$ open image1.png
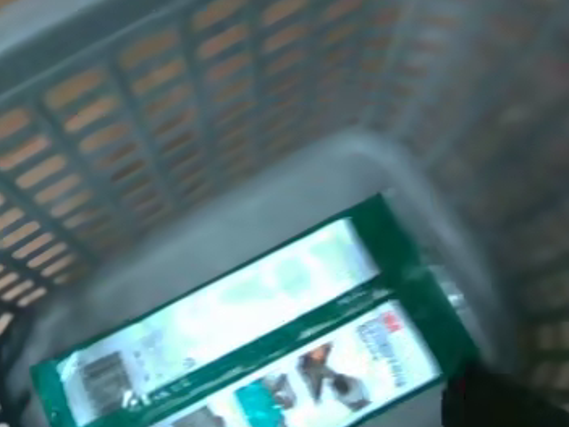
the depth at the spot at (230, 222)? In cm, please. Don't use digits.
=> Forty-one centimetres.
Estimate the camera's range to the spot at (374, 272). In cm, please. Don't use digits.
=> Thirty-nine centimetres.
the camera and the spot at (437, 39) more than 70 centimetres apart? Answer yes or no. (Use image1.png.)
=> No.
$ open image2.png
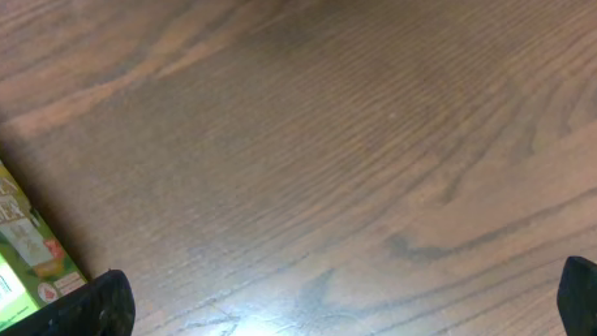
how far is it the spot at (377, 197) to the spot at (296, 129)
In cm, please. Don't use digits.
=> Eight centimetres.
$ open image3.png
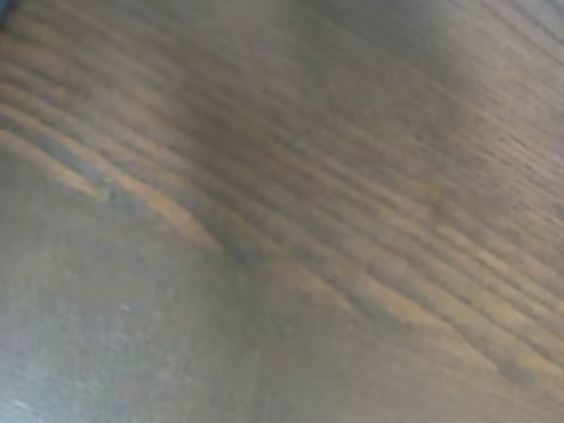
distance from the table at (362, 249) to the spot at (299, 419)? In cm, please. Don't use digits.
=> Nine centimetres.
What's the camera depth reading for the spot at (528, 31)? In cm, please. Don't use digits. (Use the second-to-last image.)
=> Thirty-one centimetres.
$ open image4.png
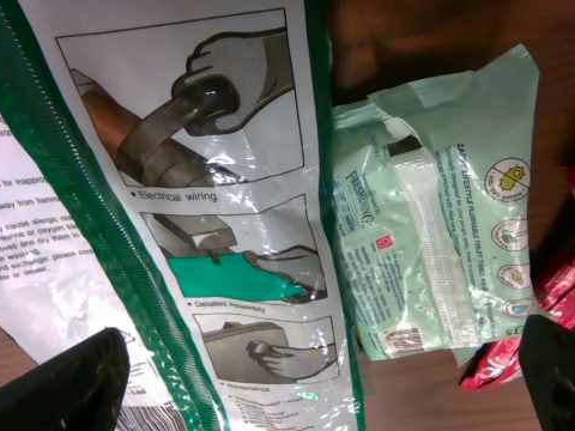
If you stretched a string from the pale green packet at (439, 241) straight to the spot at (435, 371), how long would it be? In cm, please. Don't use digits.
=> Twelve centimetres.
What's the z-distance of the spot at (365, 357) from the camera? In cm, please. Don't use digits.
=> Nineteen centimetres.
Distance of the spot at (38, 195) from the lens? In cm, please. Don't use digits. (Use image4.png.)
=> Twelve centimetres.
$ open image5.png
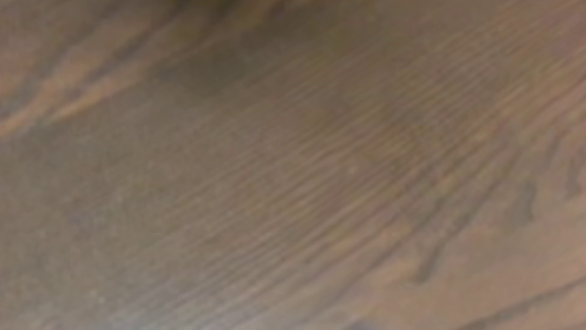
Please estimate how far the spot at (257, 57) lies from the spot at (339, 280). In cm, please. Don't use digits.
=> Fourteen centimetres.
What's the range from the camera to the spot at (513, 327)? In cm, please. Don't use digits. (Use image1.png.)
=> Thirty-nine centimetres.
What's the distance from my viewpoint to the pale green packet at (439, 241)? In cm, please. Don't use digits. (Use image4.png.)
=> Thirteen centimetres.
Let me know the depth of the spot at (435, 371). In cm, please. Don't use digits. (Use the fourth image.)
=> Twenty-one centimetres.
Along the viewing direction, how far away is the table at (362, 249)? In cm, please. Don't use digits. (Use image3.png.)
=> Thirty-nine centimetres.
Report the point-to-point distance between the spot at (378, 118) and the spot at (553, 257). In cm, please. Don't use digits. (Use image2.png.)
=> Seventeen centimetres.
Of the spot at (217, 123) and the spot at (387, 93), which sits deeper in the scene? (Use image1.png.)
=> The spot at (387, 93).
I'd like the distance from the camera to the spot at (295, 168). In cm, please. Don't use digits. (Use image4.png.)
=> Ten centimetres.
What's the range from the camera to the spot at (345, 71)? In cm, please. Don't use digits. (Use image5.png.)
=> Thirty-three centimetres.
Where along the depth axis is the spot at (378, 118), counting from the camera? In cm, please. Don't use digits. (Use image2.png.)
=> Thirty-one centimetres.
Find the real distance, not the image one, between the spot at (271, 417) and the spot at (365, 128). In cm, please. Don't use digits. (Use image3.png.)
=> Sixteen centimetres.
